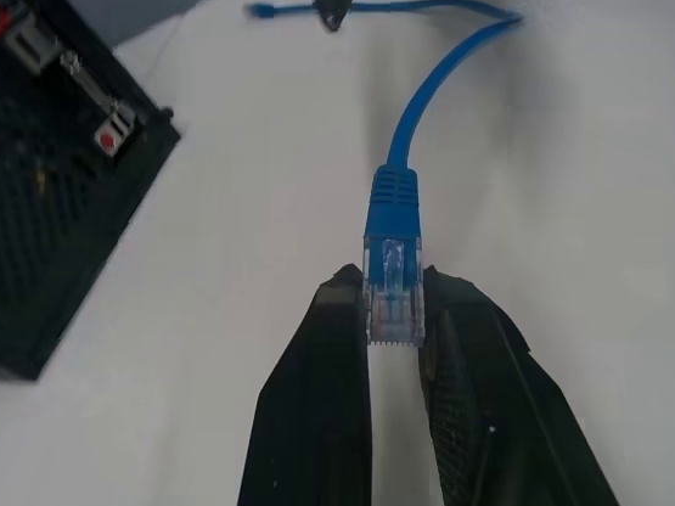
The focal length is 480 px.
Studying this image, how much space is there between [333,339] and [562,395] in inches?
1.28

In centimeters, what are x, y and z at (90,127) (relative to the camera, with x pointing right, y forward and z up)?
(-14.3, 27.8, 7.3)

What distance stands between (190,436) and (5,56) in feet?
0.68

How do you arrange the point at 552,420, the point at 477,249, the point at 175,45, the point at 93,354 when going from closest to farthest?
the point at 552,420 < the point at 477,249 < the point at 93,354 < the point at 175,45

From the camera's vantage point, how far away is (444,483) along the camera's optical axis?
0.07m

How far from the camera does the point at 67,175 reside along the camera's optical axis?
0.26m

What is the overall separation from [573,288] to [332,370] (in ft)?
0.34

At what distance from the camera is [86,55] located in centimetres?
27.2

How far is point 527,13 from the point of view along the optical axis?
0.23 meters

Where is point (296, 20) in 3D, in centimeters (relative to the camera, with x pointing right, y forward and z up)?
(-3.1, 36.1, 17.7)

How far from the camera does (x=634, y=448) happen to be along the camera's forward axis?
0.11 metres

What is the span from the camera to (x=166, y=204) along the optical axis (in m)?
0.29

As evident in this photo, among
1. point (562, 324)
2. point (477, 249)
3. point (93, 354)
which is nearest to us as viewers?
point (562, 324)

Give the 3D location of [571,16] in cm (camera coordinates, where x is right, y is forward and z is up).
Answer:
(10.7, 21.3, 10.9)

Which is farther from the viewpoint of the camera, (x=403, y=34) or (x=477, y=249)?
(x=403, y=34)

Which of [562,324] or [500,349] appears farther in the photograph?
[562,324]

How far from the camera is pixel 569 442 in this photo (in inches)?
2.27

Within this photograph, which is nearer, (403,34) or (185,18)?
(403,34)

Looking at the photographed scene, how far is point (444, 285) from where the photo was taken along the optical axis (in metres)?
0.09

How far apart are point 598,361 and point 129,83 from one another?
0.30 metres

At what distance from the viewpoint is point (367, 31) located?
0.29m

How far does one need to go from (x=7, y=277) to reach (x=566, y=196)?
0.25 m
